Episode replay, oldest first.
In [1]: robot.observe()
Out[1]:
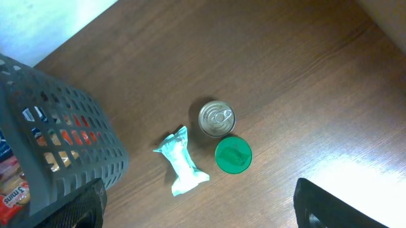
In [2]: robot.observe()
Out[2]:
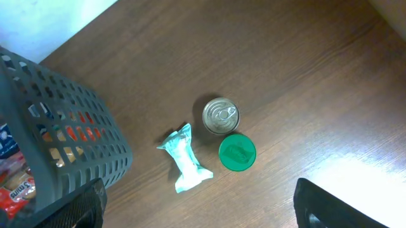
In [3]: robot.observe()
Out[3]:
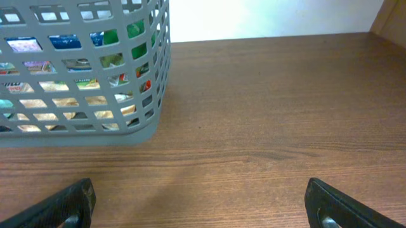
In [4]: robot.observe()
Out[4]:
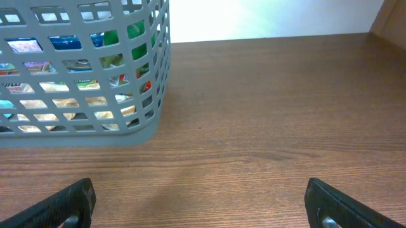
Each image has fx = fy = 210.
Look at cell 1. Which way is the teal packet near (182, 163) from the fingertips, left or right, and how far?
Left 3.8 cm.
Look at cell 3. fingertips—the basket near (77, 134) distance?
Approximately 25.9 cm.
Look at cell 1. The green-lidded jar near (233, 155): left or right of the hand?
Right.
